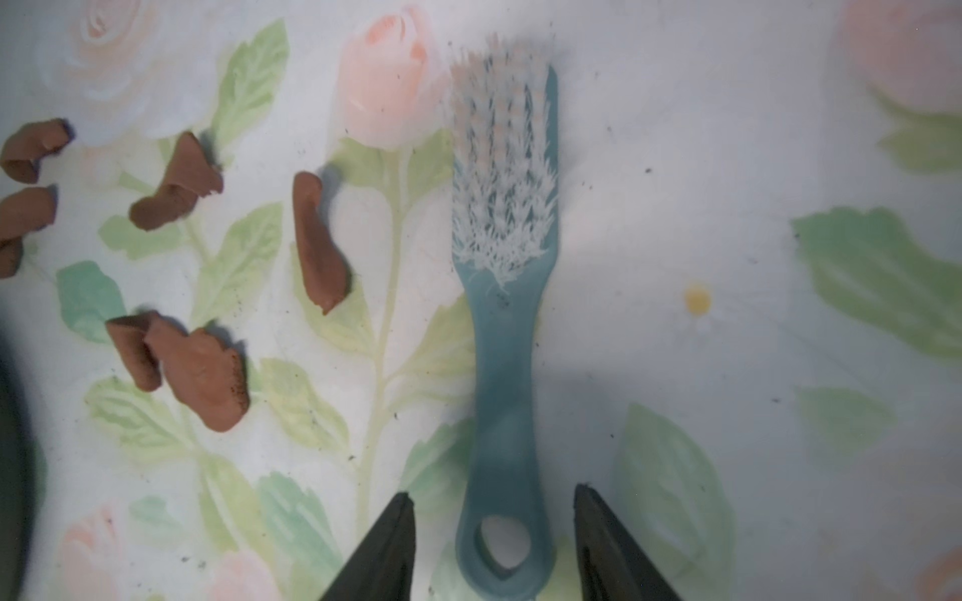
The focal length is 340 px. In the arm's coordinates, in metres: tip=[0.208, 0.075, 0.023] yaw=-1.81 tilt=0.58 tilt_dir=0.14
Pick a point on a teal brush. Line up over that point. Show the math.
Teal brush: pixel (505, 80)
Where the gripper would land: (497, 482)
Error right in the image ≈ 0.003 m
Error up in the image ≈ 0.126 m
Image right, in the arm's axes = (cos(yaw), sin(yaw)) = (cos(-1.81), sin(-1.81)) = (-0.237, -0.972)
Image up, in the arm's axes = (-sin(yaw), cos(yaw)) = (0.972, -0.237)
Move = error right * image right + error up * image up = 0.003 * (-0.237, -0.972) + 0.126 * (0.972, -0.237) = (0.122, -0.033) m
Goal = tip + move = (0.208, 0.075) + (0.122, -0.033) = (0.330, 0.042) m
Length of the move = sqrt(0.122^2 + (-0.033)^2) = 0.126 m
Lined up already (within 0.02 m)? 0.126 >= 0.02, so no
